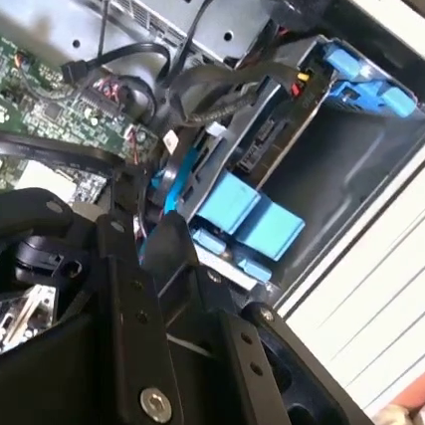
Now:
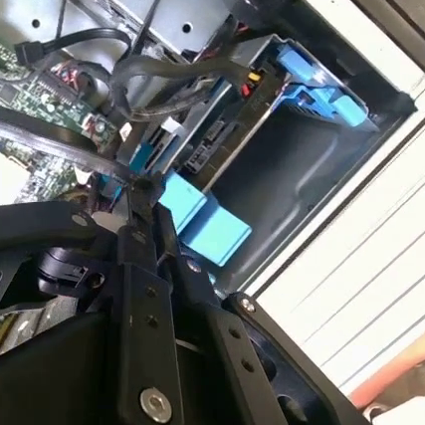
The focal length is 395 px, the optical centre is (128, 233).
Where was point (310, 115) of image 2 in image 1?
[352, 111]
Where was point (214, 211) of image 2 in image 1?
[268, 207]
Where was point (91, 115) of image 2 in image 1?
[132, 126]
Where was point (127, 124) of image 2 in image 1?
[171, 132]
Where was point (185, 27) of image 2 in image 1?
[227, 35]
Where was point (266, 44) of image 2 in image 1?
[313, 45]
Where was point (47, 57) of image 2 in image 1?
[90, 74]
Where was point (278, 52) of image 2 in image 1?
[324, 51]
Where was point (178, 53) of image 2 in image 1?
[220, 60]
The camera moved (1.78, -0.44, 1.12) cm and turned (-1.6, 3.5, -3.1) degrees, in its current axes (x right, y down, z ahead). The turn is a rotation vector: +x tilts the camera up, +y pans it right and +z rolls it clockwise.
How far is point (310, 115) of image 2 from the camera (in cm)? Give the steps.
Match in image 1: (352, 111)
Lens distortion: small
Without the rotation = (352, 111) rotated by (1.6, -3.5, 3.1) degrees = (329, 114)
Shift in x = 329 − 310 = 19 px
Pixels from centre = 329 − 128 = 201 px
Depth = (focal length × move right − pixels from centre × move ahead) ÷ shift = (395 × 1.78 − 201 × 1.12) ÷ 19 = (703.1 − 225.12) ÷ 19 = 477.98 ÷ 19 = 25.2 cm
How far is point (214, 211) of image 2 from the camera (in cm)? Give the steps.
Match in image 1: (268, 207)
Lens distortion: small
Without the rotation = (268, 207) rotated by (1.6, -3.5, 3.1) degrees = (243, 203)
Shift in x = 243 − 214 = 29 px
Pixels from centre = 243 − 128 = 115 px
Depth = (focal length × move right − pixels from centre × move ahead) ÷ shift = (395 × 1.78 − 115 × 1.12) ÷ 29 = (703.1 − 128.8) ÷ 29 = 574.3 ÷ 29 = 19.8 cm
